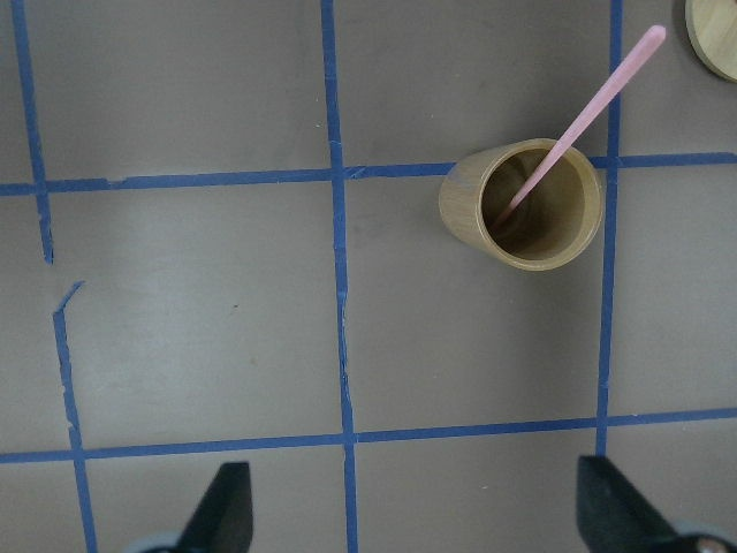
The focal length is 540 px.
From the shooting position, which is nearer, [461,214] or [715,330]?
[461,214]

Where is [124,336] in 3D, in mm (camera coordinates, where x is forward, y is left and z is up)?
(468, 215, -53)

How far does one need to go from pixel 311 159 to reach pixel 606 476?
0.365 meters

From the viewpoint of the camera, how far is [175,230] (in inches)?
17.84

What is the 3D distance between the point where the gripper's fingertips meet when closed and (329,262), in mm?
316

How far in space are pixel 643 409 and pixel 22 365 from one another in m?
0.565

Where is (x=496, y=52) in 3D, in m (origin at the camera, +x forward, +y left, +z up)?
(0.440, -0.103, 0.184)

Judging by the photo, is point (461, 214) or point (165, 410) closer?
point (461, 214)

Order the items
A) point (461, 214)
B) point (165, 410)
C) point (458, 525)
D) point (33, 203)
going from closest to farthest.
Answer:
point (461, 214) < point (33, 203) < point (165, 410) < point (458, 525)

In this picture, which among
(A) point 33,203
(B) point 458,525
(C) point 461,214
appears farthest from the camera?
(B) point 458,525

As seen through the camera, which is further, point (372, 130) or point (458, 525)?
point (458, 525)

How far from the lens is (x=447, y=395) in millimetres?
491

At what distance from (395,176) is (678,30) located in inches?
10.45

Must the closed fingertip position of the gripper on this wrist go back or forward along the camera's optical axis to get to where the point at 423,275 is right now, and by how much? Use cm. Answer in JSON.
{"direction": "forward", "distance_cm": 31.0}

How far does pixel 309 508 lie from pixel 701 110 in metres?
0.500

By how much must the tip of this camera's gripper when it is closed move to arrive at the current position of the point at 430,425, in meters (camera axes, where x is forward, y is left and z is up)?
(0.336, -0.043, -0.080)

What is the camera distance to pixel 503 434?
0.501 meters

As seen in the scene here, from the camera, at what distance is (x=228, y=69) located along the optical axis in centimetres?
43.2

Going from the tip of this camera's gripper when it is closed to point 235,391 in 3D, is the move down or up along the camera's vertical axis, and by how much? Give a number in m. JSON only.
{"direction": "down", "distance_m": 0.045}

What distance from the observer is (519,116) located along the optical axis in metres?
0.450

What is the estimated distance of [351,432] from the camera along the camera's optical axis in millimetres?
493

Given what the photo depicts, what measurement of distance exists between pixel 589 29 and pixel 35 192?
0.478 m

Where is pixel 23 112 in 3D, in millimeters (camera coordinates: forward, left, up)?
(431, 281, 133)

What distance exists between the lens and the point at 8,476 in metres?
0.485

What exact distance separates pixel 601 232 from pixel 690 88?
140 mm

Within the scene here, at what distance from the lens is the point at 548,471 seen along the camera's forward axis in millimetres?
510

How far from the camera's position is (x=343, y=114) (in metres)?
0.443
